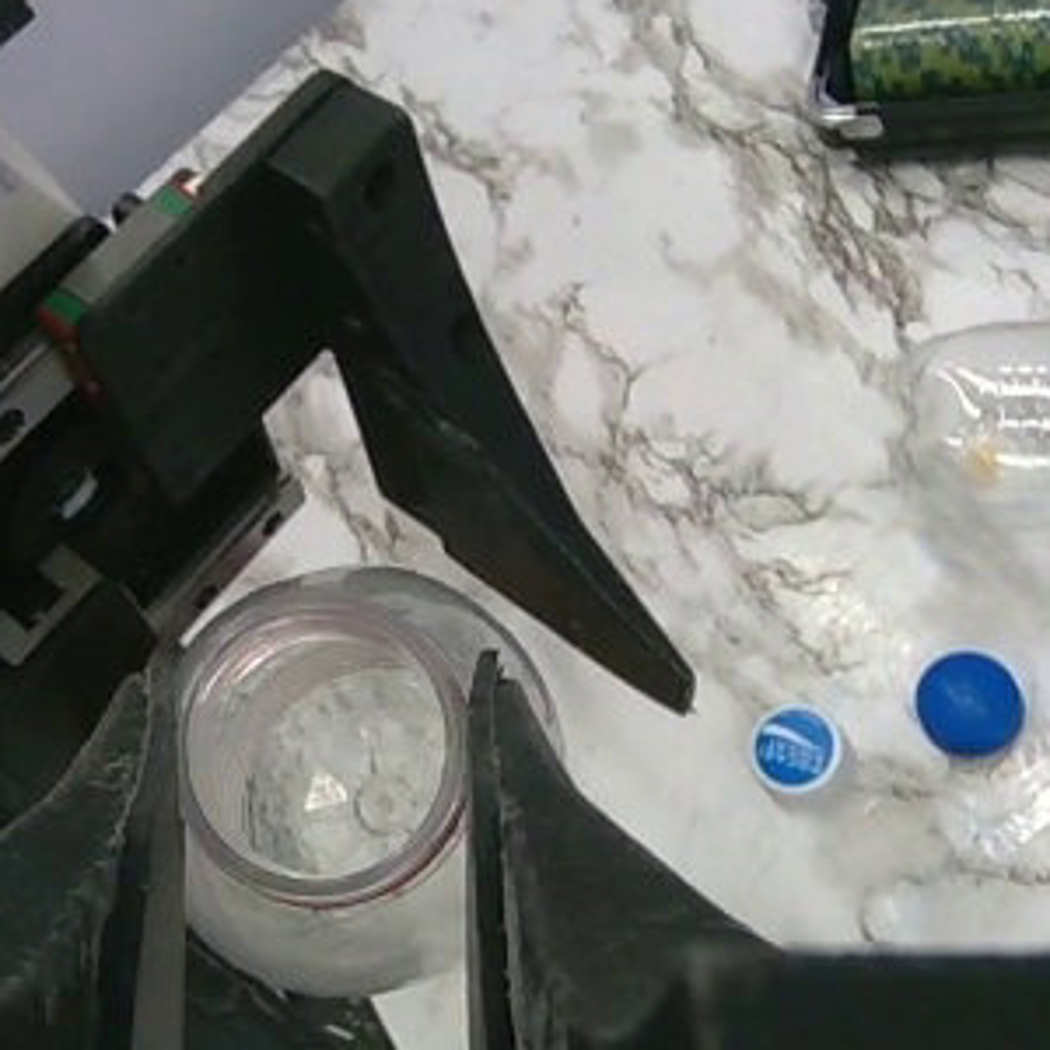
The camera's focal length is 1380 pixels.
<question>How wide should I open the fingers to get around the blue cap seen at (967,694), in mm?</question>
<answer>roughly 30 mm</answer>
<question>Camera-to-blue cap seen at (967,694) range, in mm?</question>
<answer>roughly 407 mm</answer>
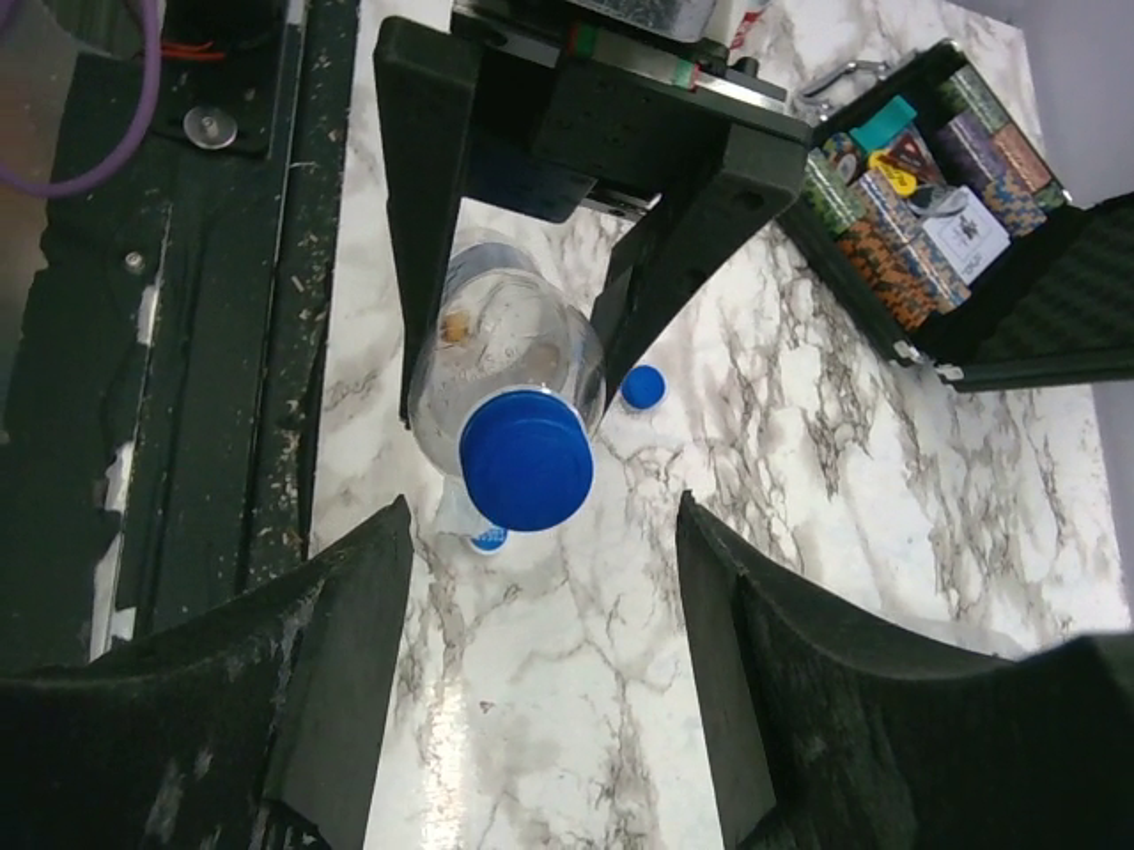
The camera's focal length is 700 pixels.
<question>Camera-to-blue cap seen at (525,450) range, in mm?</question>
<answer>roughly 154 mm</answer>
